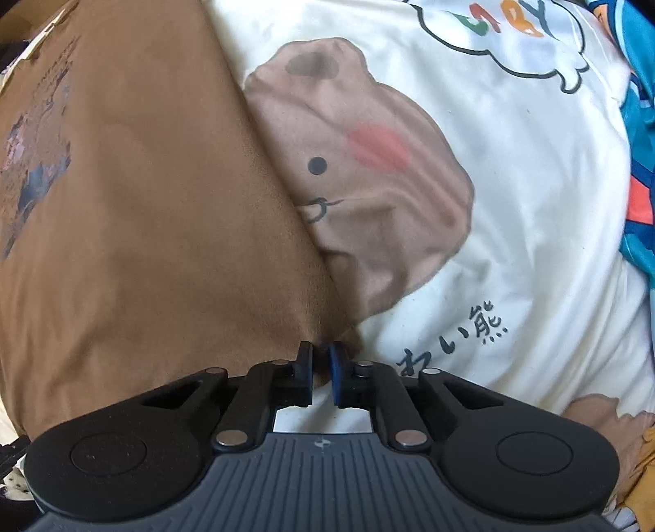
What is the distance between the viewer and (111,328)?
16.8cm

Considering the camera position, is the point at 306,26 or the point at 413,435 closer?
the point at 413,435

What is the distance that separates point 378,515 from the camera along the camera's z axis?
3.8 centimetres

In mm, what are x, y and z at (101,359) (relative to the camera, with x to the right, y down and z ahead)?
(-162, 58, 171)

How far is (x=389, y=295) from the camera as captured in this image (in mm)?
169

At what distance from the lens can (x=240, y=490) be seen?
0.138ft

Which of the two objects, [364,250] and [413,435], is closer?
[413,435]

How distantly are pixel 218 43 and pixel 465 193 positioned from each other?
0.680 ft

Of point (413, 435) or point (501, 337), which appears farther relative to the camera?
point (501, 337)

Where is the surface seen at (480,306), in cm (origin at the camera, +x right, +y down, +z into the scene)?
(9.0, 1.6, 16.3)

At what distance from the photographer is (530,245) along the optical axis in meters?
0.150

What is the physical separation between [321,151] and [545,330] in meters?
0.172

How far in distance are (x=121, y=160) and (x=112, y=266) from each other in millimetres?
73

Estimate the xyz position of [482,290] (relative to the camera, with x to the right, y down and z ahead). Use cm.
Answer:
(9.0, 0.7, 16.0)

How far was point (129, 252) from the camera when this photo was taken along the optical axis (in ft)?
0.539

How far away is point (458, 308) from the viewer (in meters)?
0.164

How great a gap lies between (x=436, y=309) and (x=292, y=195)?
104mm

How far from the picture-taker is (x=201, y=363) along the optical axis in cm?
16.4

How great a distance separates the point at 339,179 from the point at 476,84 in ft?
0.372

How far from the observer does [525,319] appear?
0.501 feet

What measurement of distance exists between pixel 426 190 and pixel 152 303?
6.80 inches
